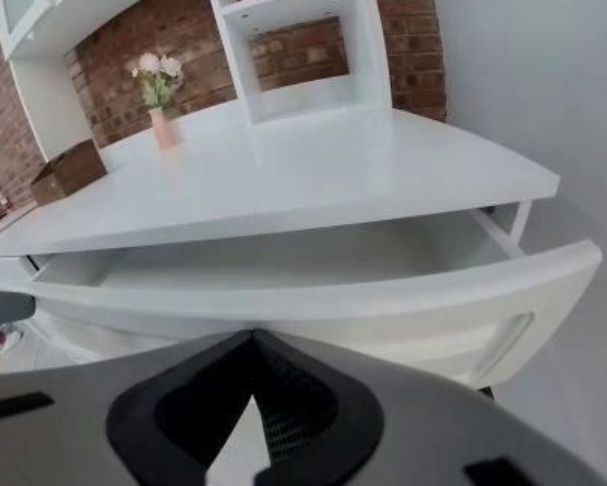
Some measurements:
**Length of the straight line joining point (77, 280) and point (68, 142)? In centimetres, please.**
64.5 centimetres

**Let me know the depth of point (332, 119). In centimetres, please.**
37.4 centimetres

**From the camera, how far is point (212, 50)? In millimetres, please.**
526 millimetres

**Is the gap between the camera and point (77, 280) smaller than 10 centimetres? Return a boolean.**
False

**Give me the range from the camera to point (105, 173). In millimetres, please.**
479 millimetres

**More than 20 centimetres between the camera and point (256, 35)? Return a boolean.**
True

